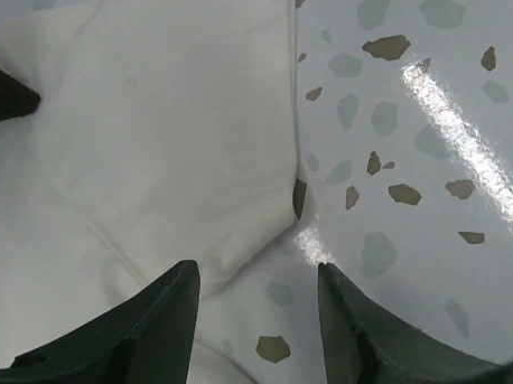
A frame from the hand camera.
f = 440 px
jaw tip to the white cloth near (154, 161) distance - 10.9 centimetres
